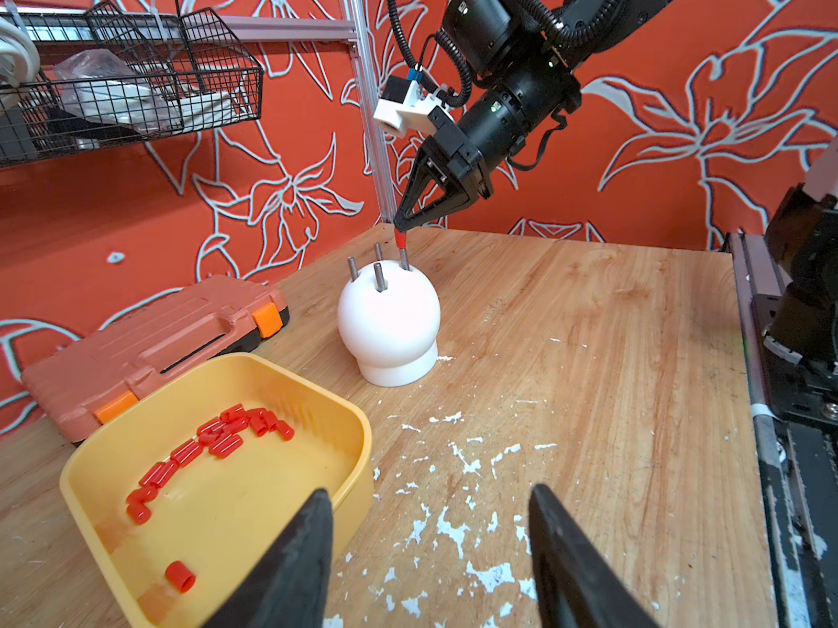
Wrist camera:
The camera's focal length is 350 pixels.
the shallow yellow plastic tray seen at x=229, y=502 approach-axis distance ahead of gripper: 14cm
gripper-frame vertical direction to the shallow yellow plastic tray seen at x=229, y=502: Down
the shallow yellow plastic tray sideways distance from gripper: Left: 17cm
